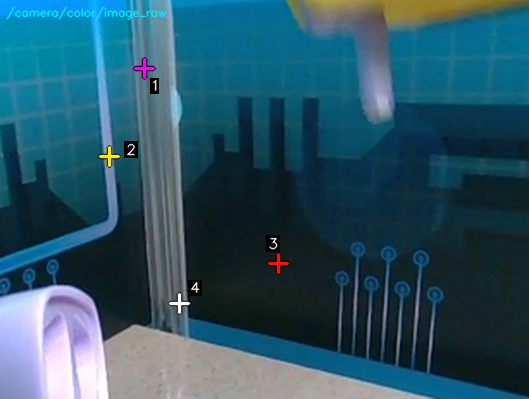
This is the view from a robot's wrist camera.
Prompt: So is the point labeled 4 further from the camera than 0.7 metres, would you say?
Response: yes

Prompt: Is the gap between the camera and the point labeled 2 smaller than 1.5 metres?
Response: yes

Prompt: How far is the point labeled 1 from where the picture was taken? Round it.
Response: 0.86 metres

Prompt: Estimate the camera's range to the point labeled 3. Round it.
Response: 0.86 metres

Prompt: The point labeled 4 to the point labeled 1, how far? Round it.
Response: 0.32 metres

